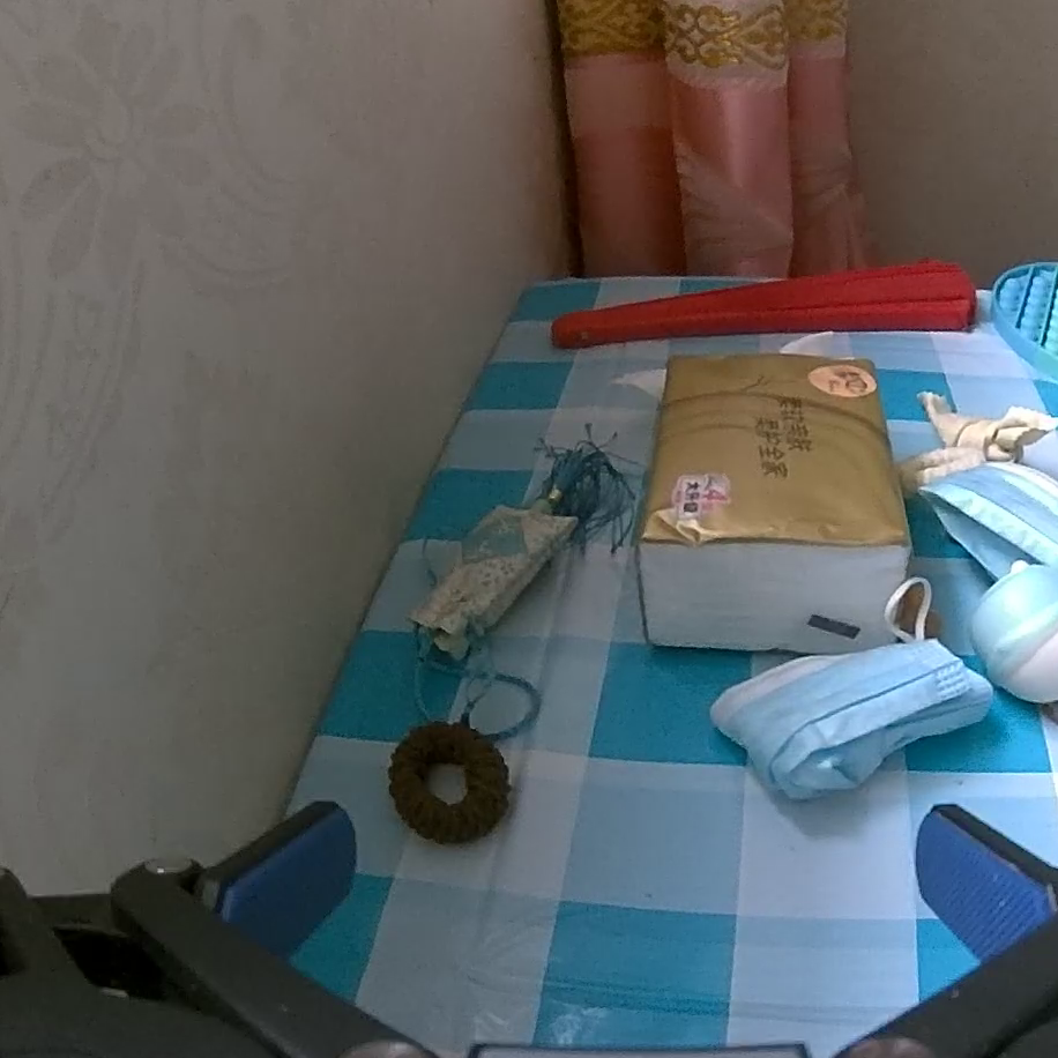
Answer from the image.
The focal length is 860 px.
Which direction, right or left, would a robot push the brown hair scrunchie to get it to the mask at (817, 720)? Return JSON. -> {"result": "right"}
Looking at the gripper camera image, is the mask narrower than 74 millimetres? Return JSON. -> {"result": true}
